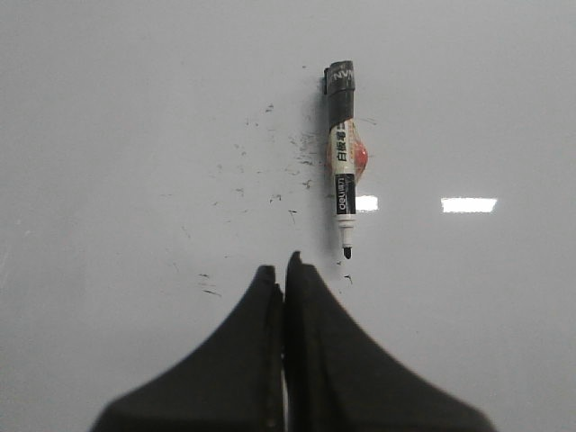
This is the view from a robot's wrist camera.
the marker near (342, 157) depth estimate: 0.305m
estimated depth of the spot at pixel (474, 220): 0.321m
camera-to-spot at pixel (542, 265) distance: 0.316m
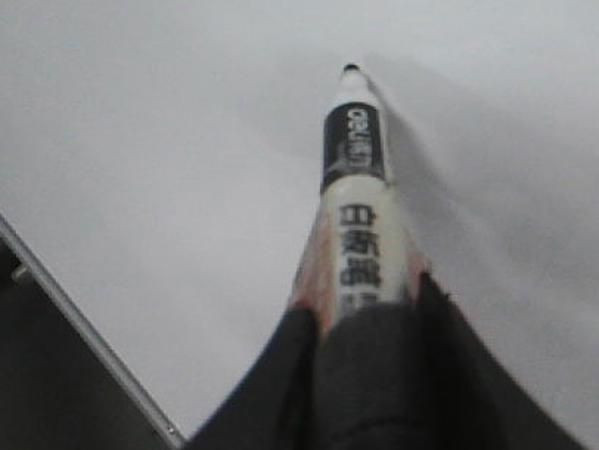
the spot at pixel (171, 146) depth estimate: 0.291m
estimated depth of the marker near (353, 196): 0.133m
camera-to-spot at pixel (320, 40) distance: 0.205m
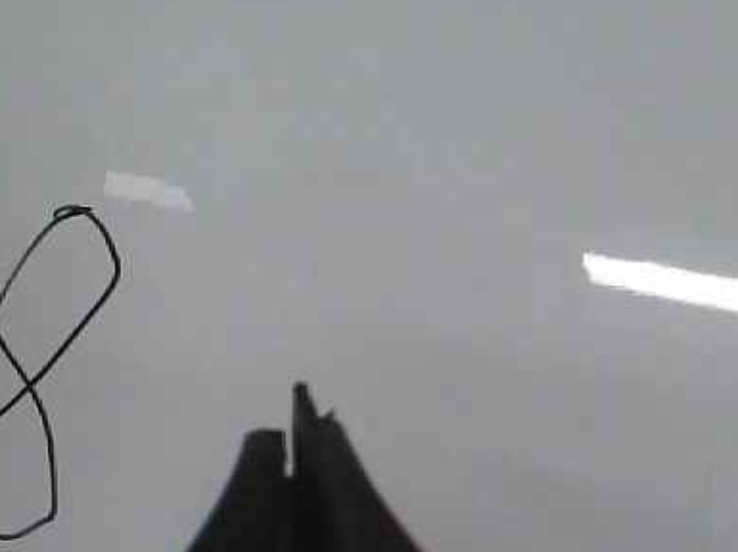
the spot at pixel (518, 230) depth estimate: 0.392m
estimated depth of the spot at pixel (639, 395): 0.376m
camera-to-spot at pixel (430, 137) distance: 0.405m
